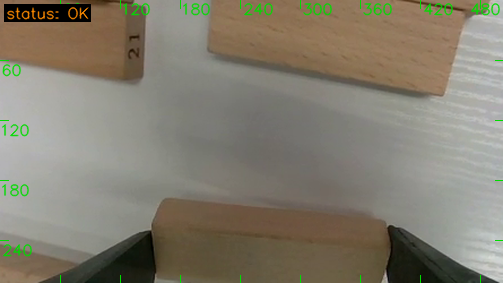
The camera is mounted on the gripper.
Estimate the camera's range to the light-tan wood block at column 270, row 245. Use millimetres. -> I'd say 139 mm.
